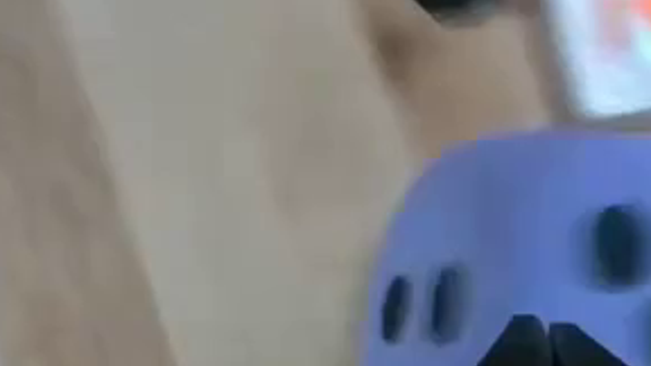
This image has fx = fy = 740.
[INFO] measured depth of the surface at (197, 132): 23.9 cm
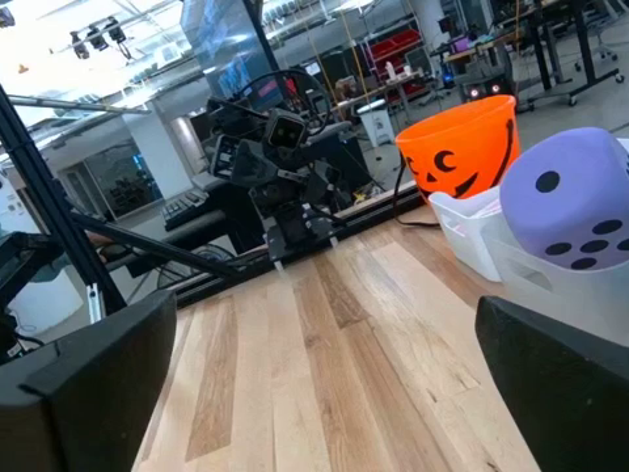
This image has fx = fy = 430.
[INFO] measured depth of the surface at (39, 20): 440.9 cm
